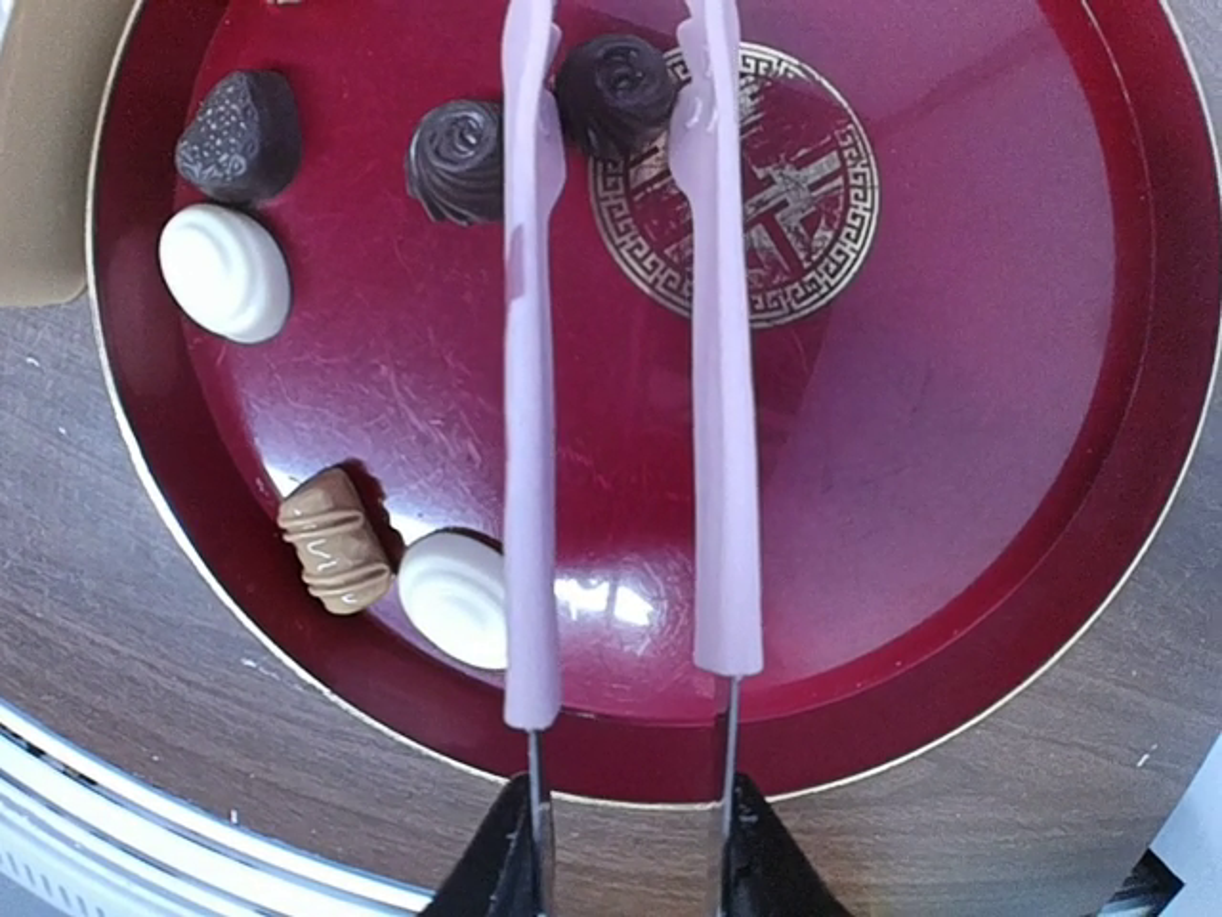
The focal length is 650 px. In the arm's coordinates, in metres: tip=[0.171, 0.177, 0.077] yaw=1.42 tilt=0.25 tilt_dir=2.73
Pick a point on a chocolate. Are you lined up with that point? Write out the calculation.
Chocolate: at (239, 151)
Where the gripper would land: (611, 625)
Gap right in the picture: about -0.079 m
Gap up in the picture: about 0.116 m
Picture right, in the arm's axes = (cos(yaw), sin(yaw)) = (cos(1.42), sin(1.42)) = (0.150, 0.989)
Picture up, in the arm's axes = (-sin(yaw), cos(yaw)) = (-0.989, 0.150)
Move = gap right * picture right + gap up * picture up = -0.079 * (0.150, 0.989) + 0.116 * (-0.989, 0.150) = (-0.127, -0.061) m
Goal = tip + move = (0.171, 0.177) + (-0.127, -0.061) = (0.044, 0.116) m
Distance to move = sqrt((-0.127)^2 + (-0.061)^2) = 0.141 m
Lined up (within 0.02 m)? 0.141 >= 0.02, so no
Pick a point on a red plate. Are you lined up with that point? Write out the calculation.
Red plate: at (986, 176)
Where the gripper would land: (611, 625)
Gap right in the picture: about 0.103 m
Gap up in the picture: about 0.116 m
Picture right, in the arm's axes = (cos(yaw), sin(yaw)) = (cos(1.42), sin(1.42)) = (0.150, 0.989)
Picture up, in the arm's axes = (-sin(yaw), cos(yaw)) = (-0.989, 0.150)
Move = gap right * picture right + gap up * picture up = 0.103 * (0.150, 0.989) + 0.116 * (-0.989, 0.150) = (-0.099, 0.119) m
Goal = tip + move = (0.171, 0.177) + (-0.099, 0.119) = (0.072, 0.296) m
Distance to move = sqrt((-0.099)^2 + 0.119^2) = 0.155 m
Lined up (within 0.02 m)? 0.155 >= 0.02, so no
